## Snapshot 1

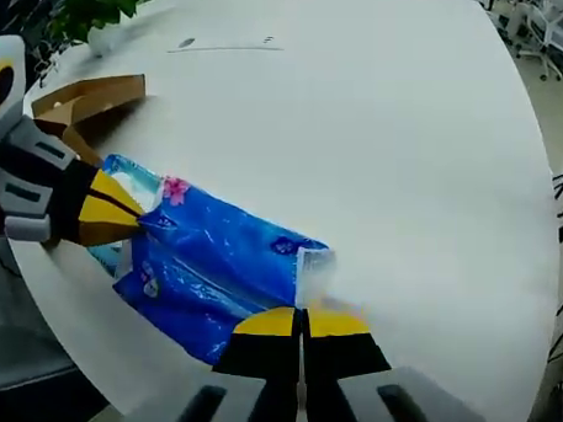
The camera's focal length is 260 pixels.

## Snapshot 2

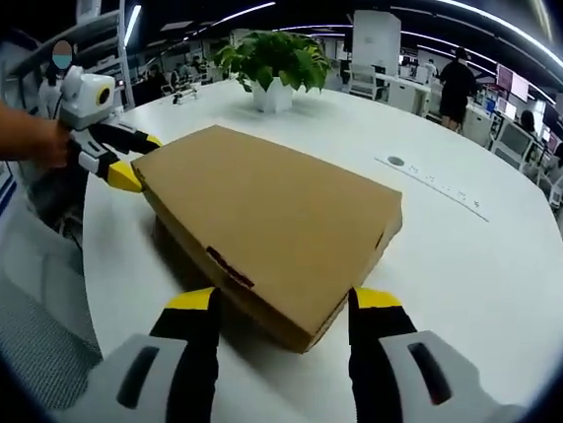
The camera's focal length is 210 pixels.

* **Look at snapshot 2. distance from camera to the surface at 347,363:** 6 inches
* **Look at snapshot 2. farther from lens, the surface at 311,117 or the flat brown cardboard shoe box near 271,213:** The surface at 311,117
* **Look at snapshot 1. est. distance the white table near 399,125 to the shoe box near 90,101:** 16 inches
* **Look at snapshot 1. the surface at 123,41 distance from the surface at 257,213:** 35 inches
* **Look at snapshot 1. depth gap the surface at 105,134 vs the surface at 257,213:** 5 inches
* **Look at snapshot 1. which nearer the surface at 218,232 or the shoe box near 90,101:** The surface at 218,232
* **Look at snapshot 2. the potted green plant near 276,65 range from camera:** 20 inches
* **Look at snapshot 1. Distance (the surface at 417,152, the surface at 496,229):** 5 inches
